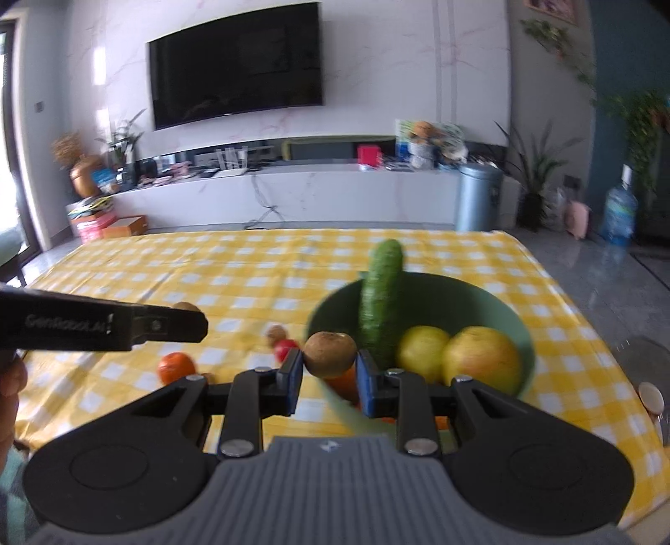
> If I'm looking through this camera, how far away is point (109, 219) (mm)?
The camera is 1902 millimeters from point (109, 219).
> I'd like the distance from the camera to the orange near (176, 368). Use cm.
Roughly 29.0 centimeters from the viewpoint.
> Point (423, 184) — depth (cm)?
Point (423, 184) sits about 169.3 centimeters away.
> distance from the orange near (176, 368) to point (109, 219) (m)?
About 2.271 meters.
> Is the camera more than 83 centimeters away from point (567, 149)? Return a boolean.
true
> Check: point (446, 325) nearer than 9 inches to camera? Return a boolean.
false
